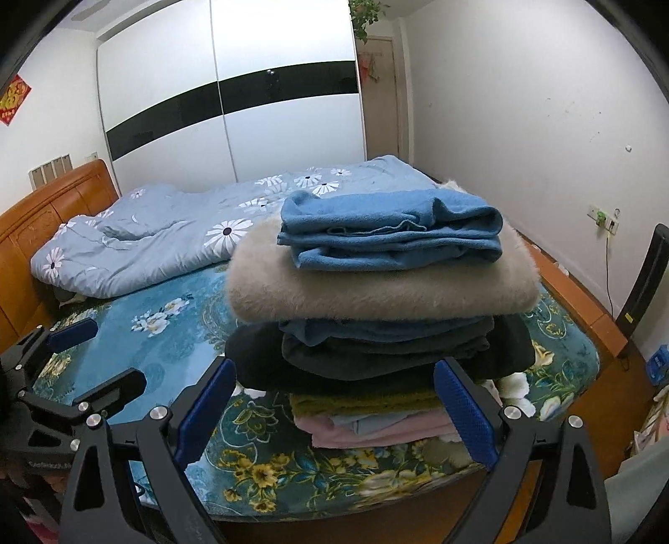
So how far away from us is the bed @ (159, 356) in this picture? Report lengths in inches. Around 20.5 inches.
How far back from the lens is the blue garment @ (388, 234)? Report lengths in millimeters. Around 209 millimeters.
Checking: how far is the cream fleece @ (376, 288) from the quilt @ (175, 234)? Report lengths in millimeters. Around 1026 millimeters.
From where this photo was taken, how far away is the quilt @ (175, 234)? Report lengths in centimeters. Around 92.4 centimeters.
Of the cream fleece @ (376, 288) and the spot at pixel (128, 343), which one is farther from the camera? The spot at pixel (128, 343).
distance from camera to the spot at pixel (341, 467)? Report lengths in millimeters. Around 318 millimeters.
